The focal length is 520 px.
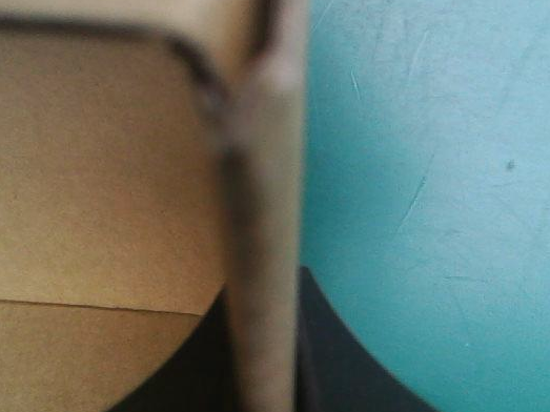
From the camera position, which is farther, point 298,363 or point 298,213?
point 298,213

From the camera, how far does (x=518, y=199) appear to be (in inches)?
9.01

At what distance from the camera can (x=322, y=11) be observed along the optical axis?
0.732ft

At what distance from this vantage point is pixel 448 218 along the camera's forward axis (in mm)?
235

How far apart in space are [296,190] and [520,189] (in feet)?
0.316

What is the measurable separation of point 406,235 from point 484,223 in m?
0.034

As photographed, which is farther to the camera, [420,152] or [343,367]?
[420,152]

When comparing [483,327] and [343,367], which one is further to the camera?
[483,327]

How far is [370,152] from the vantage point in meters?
0.233

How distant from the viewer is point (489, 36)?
217mm

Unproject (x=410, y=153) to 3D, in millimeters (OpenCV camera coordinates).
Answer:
(60, -23, 231)

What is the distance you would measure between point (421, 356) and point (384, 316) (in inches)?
0.98

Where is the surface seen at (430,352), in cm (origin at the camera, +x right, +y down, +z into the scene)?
(7.2, 6.7, 24.9)

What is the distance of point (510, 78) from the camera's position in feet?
0.719

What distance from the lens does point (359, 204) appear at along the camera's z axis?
23.9 cm

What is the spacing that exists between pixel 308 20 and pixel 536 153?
0.113 meters

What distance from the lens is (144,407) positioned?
0.069m

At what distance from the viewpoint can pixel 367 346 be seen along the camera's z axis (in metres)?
0.253

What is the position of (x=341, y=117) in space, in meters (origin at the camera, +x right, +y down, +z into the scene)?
(0.030, -0.040, 0.232)

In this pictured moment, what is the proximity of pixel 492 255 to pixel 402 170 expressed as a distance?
54 millimetres

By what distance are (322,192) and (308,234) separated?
0.069 feet
